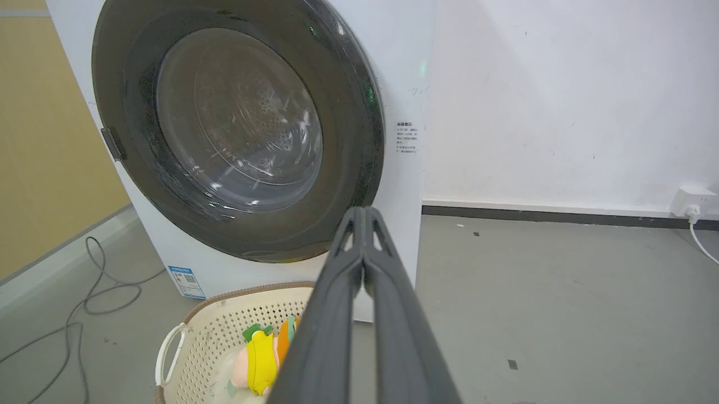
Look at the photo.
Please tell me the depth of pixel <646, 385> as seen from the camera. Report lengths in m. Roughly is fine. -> 0.50 metres.
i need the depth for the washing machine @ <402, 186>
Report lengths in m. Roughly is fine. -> 0.45 metres.
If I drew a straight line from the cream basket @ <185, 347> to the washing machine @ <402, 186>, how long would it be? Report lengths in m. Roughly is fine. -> 0.50 metres.
